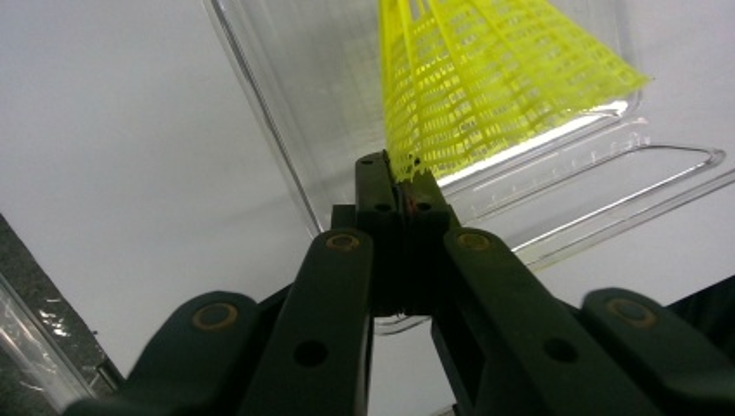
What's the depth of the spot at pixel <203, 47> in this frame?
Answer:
roughly 0.140 metres
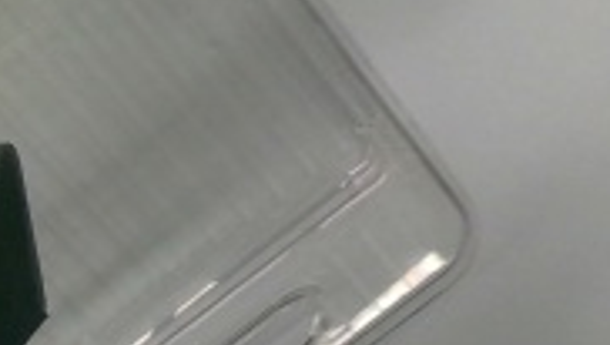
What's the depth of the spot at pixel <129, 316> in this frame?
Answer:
roughly 0.200 metres
